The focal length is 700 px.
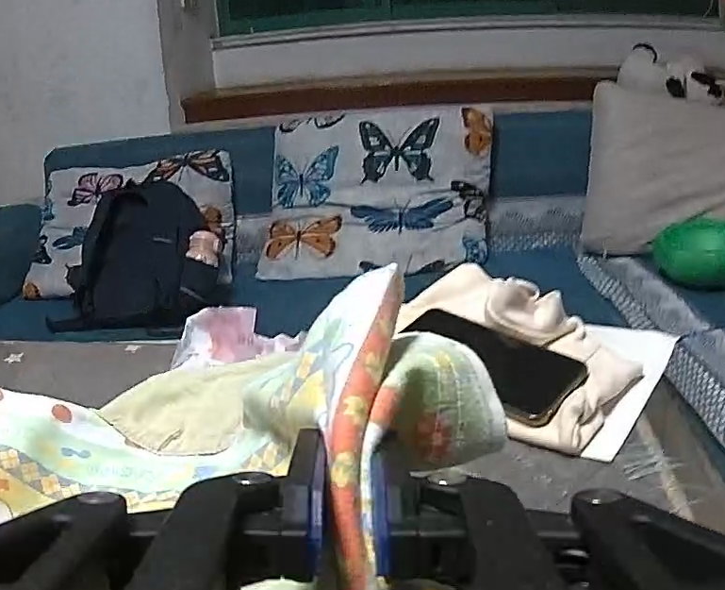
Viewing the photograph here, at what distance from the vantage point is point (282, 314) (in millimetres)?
1602

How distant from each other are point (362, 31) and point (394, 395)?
8.285 feet

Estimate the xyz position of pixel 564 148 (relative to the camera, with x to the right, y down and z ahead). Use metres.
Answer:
(0.562, -0.403, 1.868)

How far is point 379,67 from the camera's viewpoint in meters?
2.473

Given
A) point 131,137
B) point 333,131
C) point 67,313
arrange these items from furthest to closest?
1. point 131,137
2. point 333,131
3. point 67,313

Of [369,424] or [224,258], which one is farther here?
[224,258]

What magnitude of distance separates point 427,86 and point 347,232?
670 millimetres

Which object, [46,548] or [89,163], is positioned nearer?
[46,548]

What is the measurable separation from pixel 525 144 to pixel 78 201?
129.0 cm

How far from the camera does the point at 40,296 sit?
175.6 centimetres

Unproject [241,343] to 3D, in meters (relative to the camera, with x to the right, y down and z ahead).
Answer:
(-0.097, 0.039, 0.559)

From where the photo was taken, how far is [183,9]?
2233 millimetres

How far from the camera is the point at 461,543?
89 millimetres

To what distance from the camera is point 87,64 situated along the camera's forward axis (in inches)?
80.41

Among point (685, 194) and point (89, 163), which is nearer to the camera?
point (685, 194)

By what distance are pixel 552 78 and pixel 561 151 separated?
0.386 meters

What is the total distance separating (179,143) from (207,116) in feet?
0.916

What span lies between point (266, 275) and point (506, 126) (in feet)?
2.522

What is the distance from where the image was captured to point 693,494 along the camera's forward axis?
410mm

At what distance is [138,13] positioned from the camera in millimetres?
1985

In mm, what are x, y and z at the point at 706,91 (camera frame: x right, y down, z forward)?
(1015, -591, 1827)

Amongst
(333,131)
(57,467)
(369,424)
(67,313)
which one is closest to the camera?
(369,424)

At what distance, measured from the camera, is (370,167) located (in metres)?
1.854
